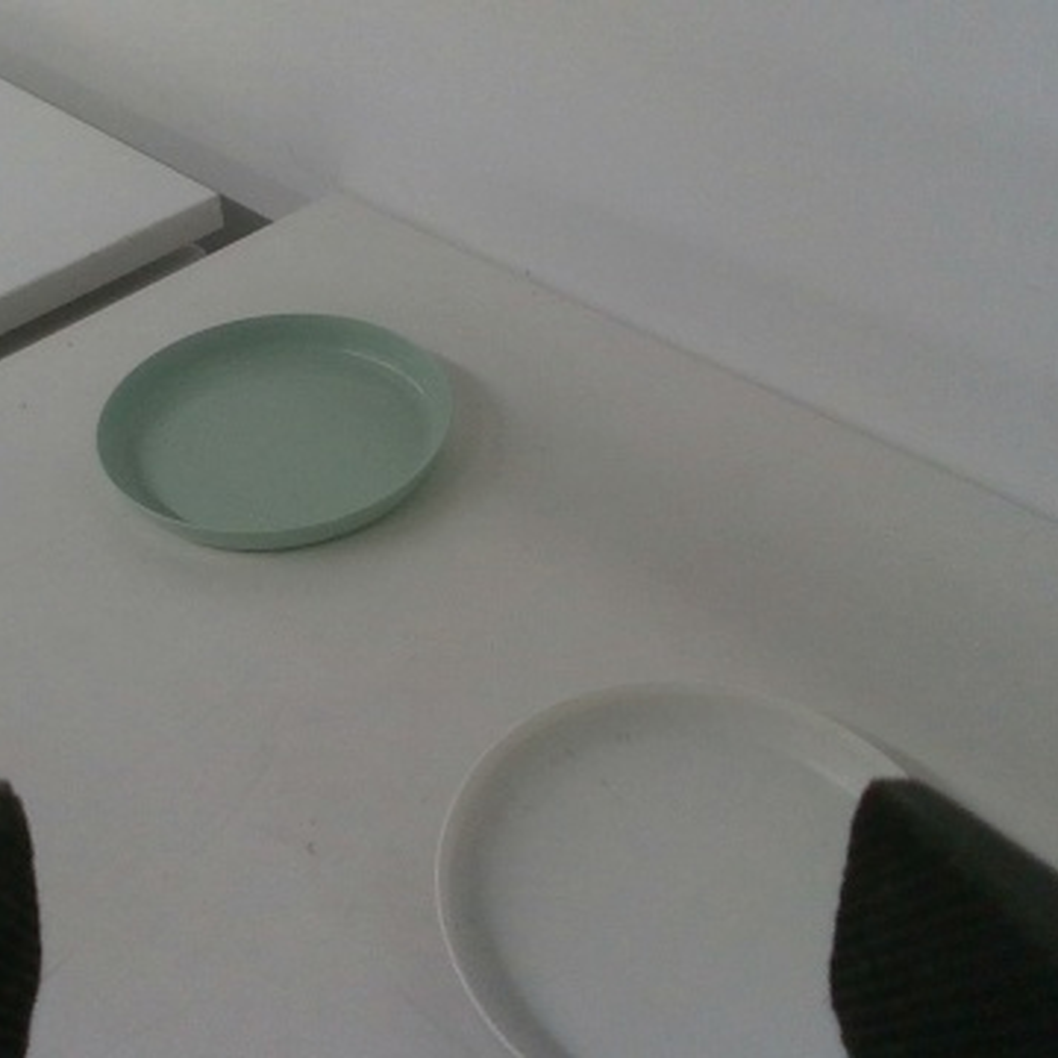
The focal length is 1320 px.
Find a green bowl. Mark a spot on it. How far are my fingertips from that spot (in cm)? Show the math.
Where the fingertips would meet: pixel (429, 894), depth ≈ 11.9 cm
Green bowl: pixel (271, 427), depth ≈ 69.7 cm
Ahead = object depth − fingertip depth = 69.7 − 11.9 = 57.8 cm
Right of the fingertips ≈ -4.7 cm
Down from the fingertips ≈ -8.9 cm
Straight-line distance = √(ahead² + right² + down²) = √(57.8² + (-4.7)² + (-8.9)²) = 58.7 cm
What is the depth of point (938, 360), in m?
0.616
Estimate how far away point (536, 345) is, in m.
0.744
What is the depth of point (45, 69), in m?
1.107
